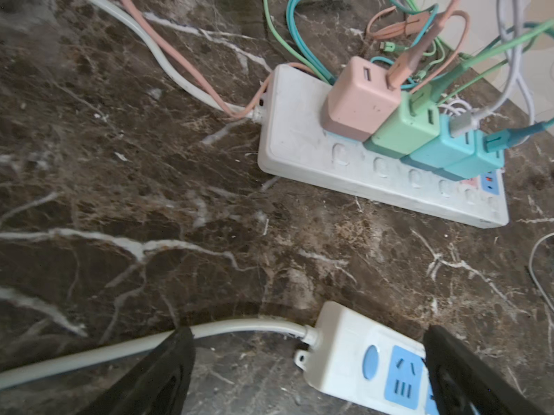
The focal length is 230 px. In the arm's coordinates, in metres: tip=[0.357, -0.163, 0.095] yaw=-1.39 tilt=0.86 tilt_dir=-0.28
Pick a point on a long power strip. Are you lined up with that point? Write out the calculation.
Long power strip: at (303, 144)
Where the gripper would land, going straight down: (257, 313)
Error right in the picture: about 0.019 m
Error up in the picture: about 0.113 m
Picture right, in the arm's axes = (cos(yaw), sin(yaw)) = (cos(-1.39), sin(-1.39)) = (0.180, -0.984)
Picture up, in the arm's axes = (-sin(yaw), cos(yaw)) = (0.984, 0.180)
Move = error right * picture right + error up * picture up = 0.019 * (0.180, -0.984) + 0.113 * (0.984, 0.180) = (0.115, 0.002) m
Target = tip + move = (0.357, -0.163) + (0.115, 0.002) = (0.472, -0.161) m
Length of the move = sqrt(0.115^2 + 0.002^2) = 0.115 m
Lined up (within 0.02 m)? 0.115 >= 0.02, so no
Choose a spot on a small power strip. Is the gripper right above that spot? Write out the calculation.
Small power strip: at (356, 361)
Where the gripper would land, going straight down: (257, 313)
Error right in the picture: about 0.063 m
Error up in the picture: about -0.029 m
Picture right, in the arm's axes = (cos(yaw), sin(yaw)) = (cos(-1.39), sin(-1.39)) = (0.180, -0.984)
Picture up, in the arm's axes = (-sin(yaw), cos(yaw)) = (0.984, 0.180)
Move = error right * picture right + error up * picture up = 0.063 * (0.180, -0.984) + (-0.029) * (0.984, 0.180) = (-0.017, -0.067) m
Target = tip + move = (0.357, -0.163) + (-0.017, -0.067) = (0.340, -0.230) m
Length of the move = sqrt((-0.017)^2 + (-0.067)^2) = 0.069 m
Lined up (within 0.02 m)? 0.069 >= 0.02, so no
